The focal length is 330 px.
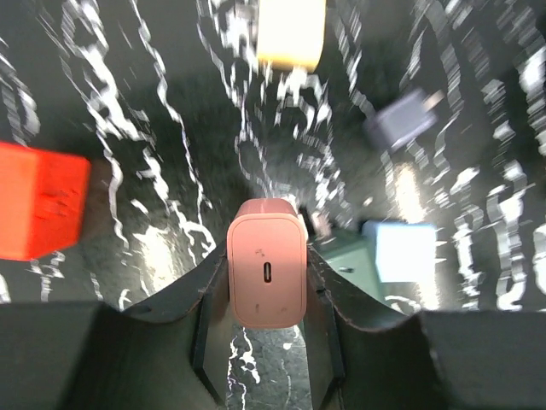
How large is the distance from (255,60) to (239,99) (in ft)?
0.099

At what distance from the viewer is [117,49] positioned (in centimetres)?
22.3

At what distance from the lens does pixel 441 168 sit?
0.845ft

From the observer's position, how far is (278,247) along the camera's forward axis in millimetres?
118

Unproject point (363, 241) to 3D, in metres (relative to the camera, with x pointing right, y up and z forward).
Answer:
(0.055, -0.020, 0.203)

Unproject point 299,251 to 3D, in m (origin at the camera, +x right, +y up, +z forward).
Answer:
(0.009, -0.015, 0.118)

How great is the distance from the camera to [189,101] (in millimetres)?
232

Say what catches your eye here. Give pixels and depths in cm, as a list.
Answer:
- pink plug (266, 260): 11.8 cm

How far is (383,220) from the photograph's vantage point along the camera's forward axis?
25.5 centimetres

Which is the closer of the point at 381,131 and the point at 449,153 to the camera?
the point at 381,131

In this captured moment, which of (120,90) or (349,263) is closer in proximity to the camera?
(349,263)

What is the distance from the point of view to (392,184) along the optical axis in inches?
9.99

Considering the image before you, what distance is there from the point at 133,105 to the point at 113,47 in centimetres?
4.0

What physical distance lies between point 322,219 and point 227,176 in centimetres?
7.7

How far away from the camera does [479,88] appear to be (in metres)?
0.257

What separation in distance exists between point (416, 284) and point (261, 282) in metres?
0.188

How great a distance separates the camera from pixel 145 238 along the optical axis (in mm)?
235

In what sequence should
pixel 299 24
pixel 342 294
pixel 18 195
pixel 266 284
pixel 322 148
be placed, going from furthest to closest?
pixel 322 148 > pixel 299 24 > pixel 18 195 > pixel 266 284 > pixel 342 294
